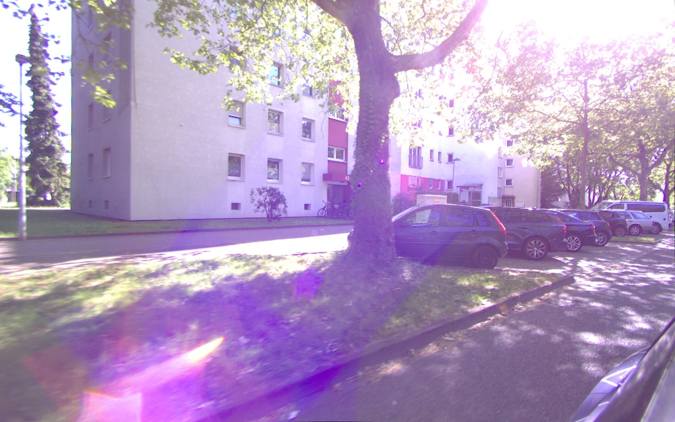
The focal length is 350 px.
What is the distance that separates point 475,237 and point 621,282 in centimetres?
294

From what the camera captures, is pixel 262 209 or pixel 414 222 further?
pixel 262 209

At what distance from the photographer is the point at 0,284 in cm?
491

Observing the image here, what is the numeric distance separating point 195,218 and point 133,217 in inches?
107

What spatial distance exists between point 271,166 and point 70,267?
1667 centimetres

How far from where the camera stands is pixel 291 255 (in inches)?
335

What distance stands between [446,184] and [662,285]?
3050 cm

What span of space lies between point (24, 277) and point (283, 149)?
1627 centimetres

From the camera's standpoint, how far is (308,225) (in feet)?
52.4

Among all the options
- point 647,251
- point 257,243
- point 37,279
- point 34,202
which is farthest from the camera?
point 34,202

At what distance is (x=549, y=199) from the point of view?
54.5 m

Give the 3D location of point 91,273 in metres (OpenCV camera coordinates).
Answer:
(-3.90, 1.04, 5.63)

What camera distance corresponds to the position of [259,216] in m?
19.8

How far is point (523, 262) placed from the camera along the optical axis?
910 centimetres

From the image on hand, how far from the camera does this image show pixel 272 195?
16.7m

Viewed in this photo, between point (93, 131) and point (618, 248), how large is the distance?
25.4 metres

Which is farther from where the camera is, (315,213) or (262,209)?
(315,213)

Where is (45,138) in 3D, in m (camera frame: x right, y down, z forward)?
(-21.40, -4.89, 25.99)

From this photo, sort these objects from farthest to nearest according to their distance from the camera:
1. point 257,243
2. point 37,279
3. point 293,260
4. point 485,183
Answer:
point 485,183
point 257,243
point 293,260
point 37,279

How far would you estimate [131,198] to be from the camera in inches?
592

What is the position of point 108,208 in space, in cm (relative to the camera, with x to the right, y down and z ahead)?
(-1111, 9, 1730)

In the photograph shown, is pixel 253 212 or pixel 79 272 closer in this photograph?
pixel 79 272

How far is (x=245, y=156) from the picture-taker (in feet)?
62.6
